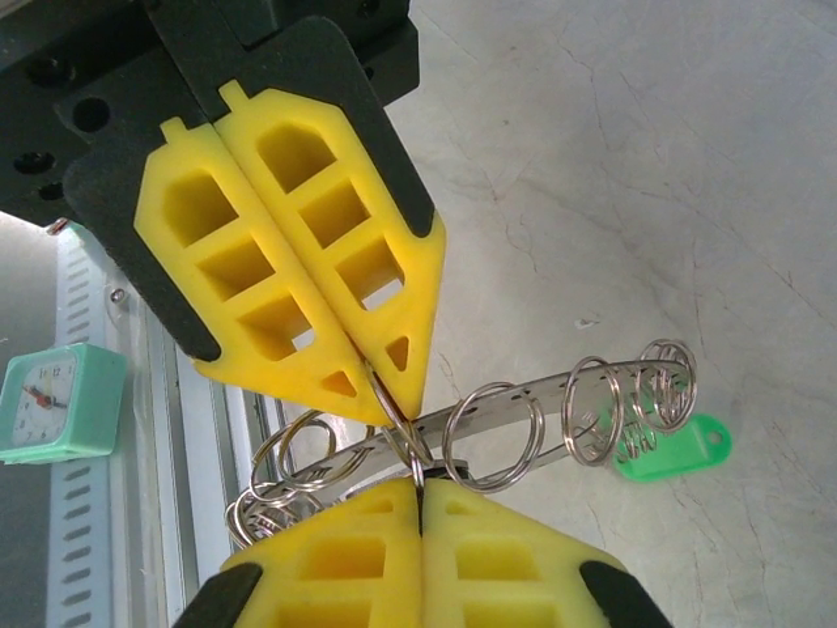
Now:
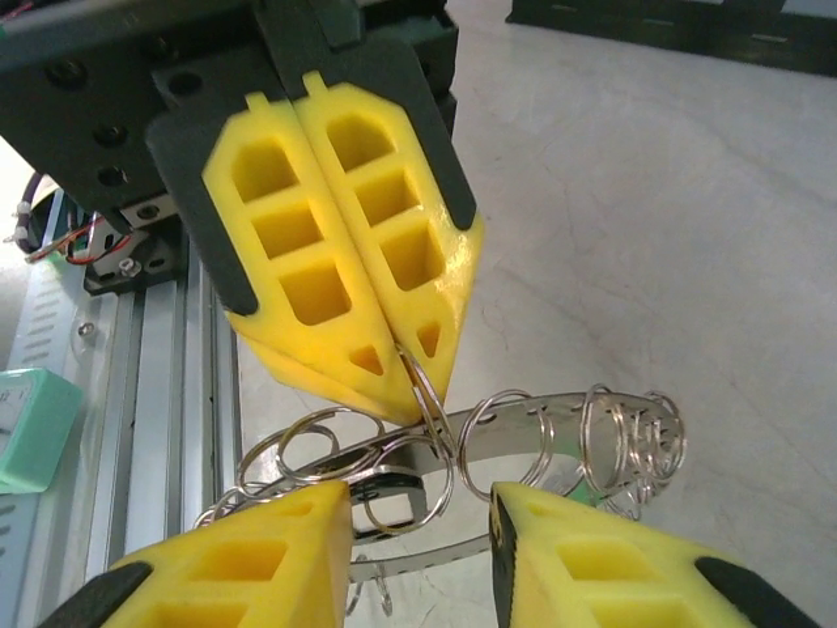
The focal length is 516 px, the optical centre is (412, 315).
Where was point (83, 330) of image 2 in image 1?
[114, 296]
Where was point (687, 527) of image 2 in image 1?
[735, 443]
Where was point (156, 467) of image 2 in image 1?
[205, 423]
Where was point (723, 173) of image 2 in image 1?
[785, 25]
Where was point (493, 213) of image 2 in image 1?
[510, 115]
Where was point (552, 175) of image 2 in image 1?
[576, 61]
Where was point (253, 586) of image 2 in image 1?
on the gripper
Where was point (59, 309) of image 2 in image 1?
[90, 277]
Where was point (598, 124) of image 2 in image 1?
out of view
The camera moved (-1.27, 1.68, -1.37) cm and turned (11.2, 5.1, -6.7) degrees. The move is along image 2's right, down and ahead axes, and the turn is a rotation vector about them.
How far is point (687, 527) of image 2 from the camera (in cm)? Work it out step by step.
Match in image 1: (735, 443)
Lens distortion: small
Without the rotation = (735, 443) rotated by (-11.2, -5.1, 6.7) degrees = (673, 584)
Disparity in y = 584 - 527 = 57 px
Pixels from centre = 584 - 315 = 269 px
Depth = (focal length * move down - pixels from centre * move ahead) / disparity = (516 * 1.68 - 269 * (-1.37)) / 57 = (866.88 - (-368.53)) / 57 = 1235.41 / 57 = 21.7 cm
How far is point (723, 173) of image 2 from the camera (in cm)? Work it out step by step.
Match in image 1: (785, 25)
Lens distortion: small
Without the rotation = (785, 25) rotated by (-11.2, -5.1, 6.7) degrees = (717, 194)
Disparity in y = 194 - 173 = 21 px
Pixels from centre = 194 - 315 = -121 px
Depth = (focal length * move down - pixels from centre * move ahead) / disparity = (516 * 1.68 - (-121) * (-1.37)) / 21 = (866.88 - 165.77) / 21 = 701.11 / 21 = 33.4 cm
